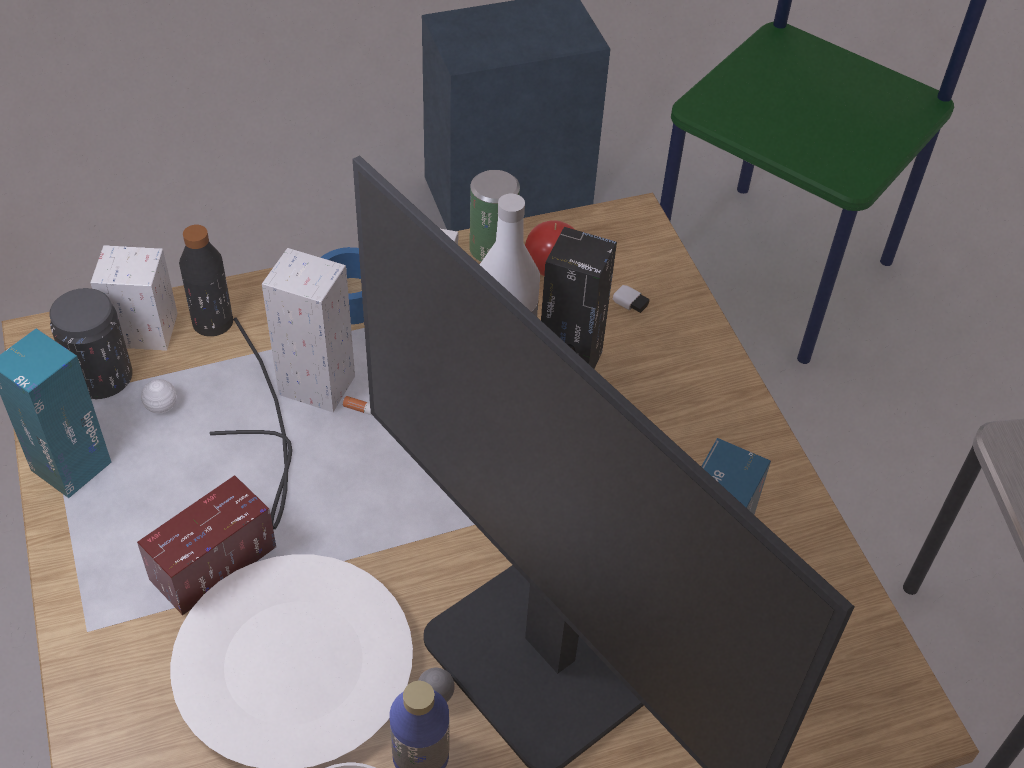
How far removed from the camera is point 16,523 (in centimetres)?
245.5

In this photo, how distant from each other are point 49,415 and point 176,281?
4.786 feet

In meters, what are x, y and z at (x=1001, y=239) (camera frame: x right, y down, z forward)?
(1.134, -0.335, 3.057)

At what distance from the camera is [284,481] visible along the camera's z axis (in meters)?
1.579

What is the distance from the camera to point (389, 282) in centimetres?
125.7

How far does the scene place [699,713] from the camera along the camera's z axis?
1165mm

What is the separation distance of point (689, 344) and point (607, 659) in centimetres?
59.5

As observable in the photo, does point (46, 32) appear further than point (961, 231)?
Yes

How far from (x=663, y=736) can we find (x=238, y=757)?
0.440 meters

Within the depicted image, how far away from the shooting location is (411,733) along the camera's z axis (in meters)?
1.276

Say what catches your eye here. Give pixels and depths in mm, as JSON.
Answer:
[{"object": "box", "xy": [579, 291], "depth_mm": 1573}]

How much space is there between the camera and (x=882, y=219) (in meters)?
3.086

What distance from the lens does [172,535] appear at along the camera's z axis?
1436 millimetres

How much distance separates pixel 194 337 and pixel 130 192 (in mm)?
1453

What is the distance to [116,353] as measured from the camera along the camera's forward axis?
1614 millimetres

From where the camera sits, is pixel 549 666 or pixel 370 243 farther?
pixel 549 666

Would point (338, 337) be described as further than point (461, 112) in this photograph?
No

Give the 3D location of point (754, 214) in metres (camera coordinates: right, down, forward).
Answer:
(0.566, -0.396, 3.081)
